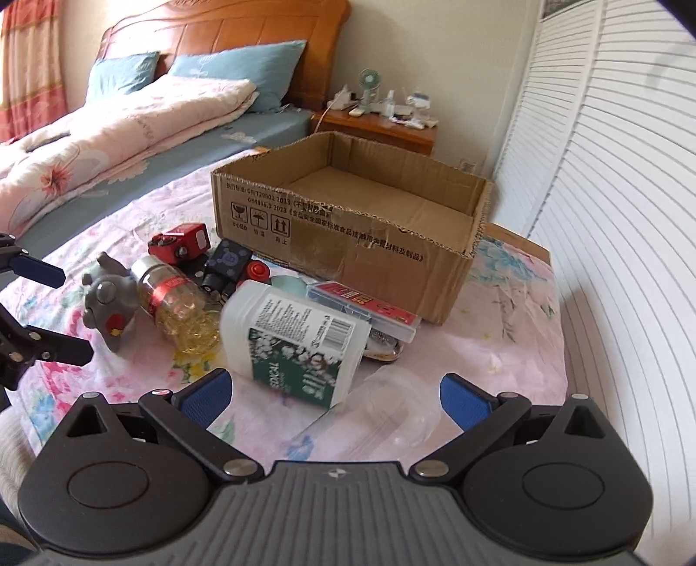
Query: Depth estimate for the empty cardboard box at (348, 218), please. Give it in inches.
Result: Depth: 9.7 in.
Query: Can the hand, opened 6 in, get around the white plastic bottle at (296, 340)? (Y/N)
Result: Y
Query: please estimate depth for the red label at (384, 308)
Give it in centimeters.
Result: It's 25.7 cm away.
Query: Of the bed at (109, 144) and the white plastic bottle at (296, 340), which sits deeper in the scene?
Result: That's the bed.
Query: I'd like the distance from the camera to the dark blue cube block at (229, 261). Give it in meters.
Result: 0.249 m from the camera.
